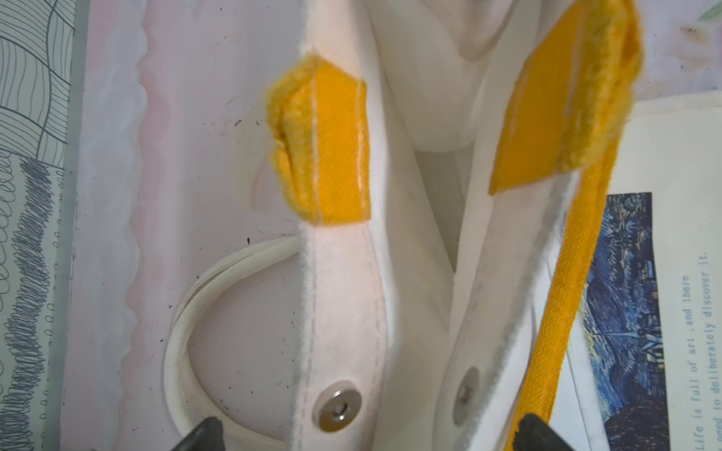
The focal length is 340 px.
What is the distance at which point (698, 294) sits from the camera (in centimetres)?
23.7

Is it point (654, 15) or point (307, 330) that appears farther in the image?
point (654, 15)

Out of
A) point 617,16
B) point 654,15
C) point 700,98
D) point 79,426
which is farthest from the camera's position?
point 79,426

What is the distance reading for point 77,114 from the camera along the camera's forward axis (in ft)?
1.331

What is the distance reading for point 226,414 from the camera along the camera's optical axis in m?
0.305

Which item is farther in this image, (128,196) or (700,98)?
(128,196)

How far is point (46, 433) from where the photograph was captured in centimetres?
35.0

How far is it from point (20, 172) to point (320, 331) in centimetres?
44.0

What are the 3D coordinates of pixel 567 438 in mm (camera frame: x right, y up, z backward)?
(153, -148, -237)

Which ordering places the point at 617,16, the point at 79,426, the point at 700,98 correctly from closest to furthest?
1. the point at 617,16
2. the point at 700,98
3. the point at 79,426

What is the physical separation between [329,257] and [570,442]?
0.263 m

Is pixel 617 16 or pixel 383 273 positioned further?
pixel 383 273

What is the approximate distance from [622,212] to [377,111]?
0.819ft

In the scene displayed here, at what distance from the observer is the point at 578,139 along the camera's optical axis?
0.073 m

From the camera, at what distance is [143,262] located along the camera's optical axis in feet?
1.133

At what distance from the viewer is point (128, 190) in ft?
1.189

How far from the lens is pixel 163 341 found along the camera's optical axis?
32.7 cm

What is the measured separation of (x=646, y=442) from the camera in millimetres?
228

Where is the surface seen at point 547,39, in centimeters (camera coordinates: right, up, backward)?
(4.6, 4.3, -8.4)

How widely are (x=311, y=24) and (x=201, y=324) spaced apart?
0.307m

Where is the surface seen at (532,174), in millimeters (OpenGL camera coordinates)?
(43, 12, -84)

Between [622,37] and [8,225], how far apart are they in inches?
19.22

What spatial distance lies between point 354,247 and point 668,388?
0.281m
